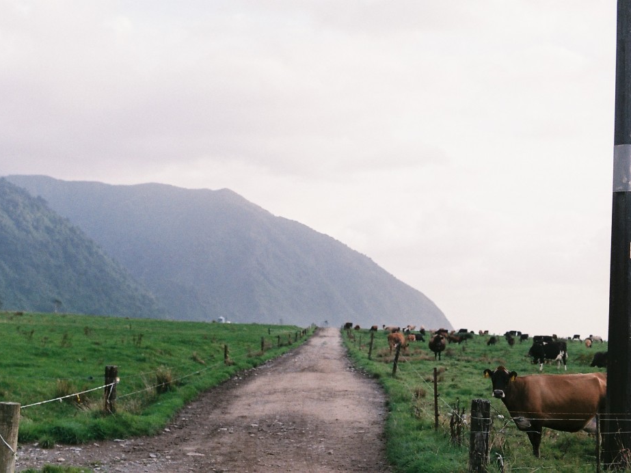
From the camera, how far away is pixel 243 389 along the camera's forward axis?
23289mm

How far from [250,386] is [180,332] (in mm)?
37320

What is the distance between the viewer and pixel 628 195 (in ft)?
36.0

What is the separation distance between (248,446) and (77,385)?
8338mm

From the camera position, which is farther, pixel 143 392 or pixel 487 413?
pixel 143 392

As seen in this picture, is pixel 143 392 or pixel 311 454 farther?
pixel 143 392

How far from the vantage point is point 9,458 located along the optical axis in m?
7.71

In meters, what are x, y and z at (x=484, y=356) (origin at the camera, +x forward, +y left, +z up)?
(43.25, -11.45, -8.14)

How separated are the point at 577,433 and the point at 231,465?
902cm

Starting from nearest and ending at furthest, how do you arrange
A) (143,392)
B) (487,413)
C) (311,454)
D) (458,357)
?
(487,413)
(311,454)
(143,392)
(458,357)

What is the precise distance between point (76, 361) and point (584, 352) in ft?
124

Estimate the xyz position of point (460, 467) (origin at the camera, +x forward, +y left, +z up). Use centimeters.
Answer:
(1105, -251, -400)

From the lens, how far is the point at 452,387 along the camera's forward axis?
82.6 feet

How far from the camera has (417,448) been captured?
13185mm

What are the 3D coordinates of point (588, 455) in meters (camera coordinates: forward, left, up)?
(14.16, -6.07, -4.86)

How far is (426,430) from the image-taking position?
14999 mm

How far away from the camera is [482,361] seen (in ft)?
128

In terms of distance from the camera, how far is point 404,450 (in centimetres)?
1314

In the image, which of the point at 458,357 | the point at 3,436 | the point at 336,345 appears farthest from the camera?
the point at 336,345

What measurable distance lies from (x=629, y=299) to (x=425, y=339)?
6172 centimetres

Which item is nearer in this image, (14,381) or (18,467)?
(18,467)

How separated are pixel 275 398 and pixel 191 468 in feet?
29.6

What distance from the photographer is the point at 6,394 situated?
18.2m
